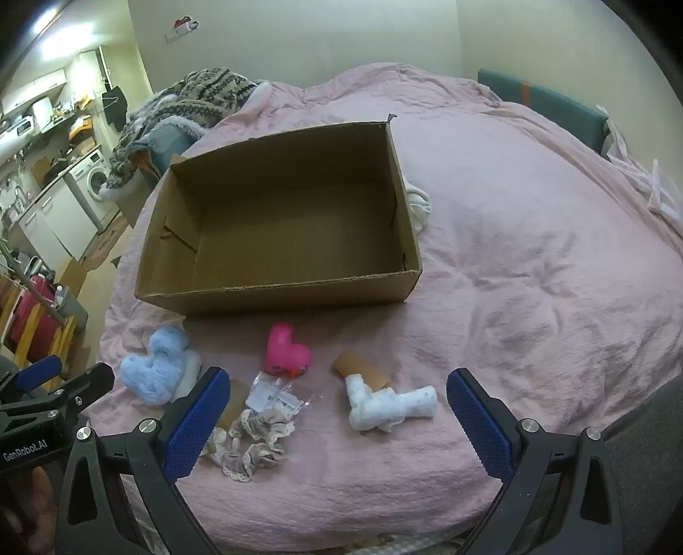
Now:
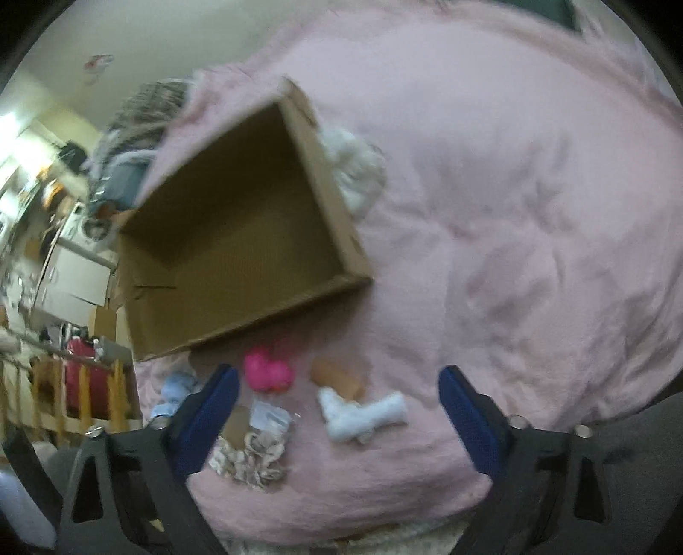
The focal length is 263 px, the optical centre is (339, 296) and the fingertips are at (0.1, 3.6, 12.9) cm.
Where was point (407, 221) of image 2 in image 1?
[440, 263]
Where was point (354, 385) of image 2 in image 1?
[382, 379]
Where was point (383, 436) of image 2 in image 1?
[408, 428]
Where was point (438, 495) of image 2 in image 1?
[450, 497]
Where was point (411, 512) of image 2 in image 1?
[420, 516]
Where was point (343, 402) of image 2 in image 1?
[371, 391]
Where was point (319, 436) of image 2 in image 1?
[328, 427]
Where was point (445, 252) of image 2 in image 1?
[470, 293]
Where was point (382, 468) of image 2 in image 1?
[405, 460]
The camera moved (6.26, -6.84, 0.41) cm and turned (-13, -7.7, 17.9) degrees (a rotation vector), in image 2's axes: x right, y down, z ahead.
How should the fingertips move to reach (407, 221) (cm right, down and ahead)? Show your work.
In image 1: (440, 263)
Lens distortion: small
Corrected for the turn = (440, 263) rotated by (13, 7.7, -17.9) degrees = (464, 156)
Shift in y = 156 − 221 = -65 px
Pixels from centre = 156 − 296 = -140 px
Depth = (focal length × move down − pixels from centre × move ahead) ÷ shift = (263 × (-6.84) − (-140) × 0.41) ÷ (-65) = (-1798.92 − (-57.4)) ÷ (-65) = -1741.52 ÷ (-65) = 26.8 cm
Right of the camera ≈ 7.3 cm
Down from the camera ≈ -8.0 cm
From the fingertips = (right, down, depth) − fingertips = (7.3, -8.0, 26.8) − (0.1, 3.6, 12.9) = (7.2, -11.6, 13.9) cm
Between the fingers? no
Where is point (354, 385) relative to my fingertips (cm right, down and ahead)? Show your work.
In image 1: (382, 379)
Lens distortion: small
Corrected for the turn = (382, 379) rotated by (13, 7.7, -17.9) degrees = (431, 297)
Shift in y = 297 − 385 = -88 px
Pixels from centre = 297 − 296 = 1 px
Depth = (focal length × move down − pixels from centre × move ahead) ÷ shift = (263 × (-6.84) − 1 × 0.41) ÷ (-88) = (-1798.92 − 0.41) ÷ (-88) = -1799.33 ÷ (-88) = 20.4 cm
Right of the camera ≈ 1.2 cm
Down from the camera ≈ 7.2 cm
From the fingertips = (right, down, depth) − fingertips = (1.2, 7.2, 20.4) − (0.1, 3.6, 12.9) = (1.1, 3.6, 7.5) cm
Between the fingers? no
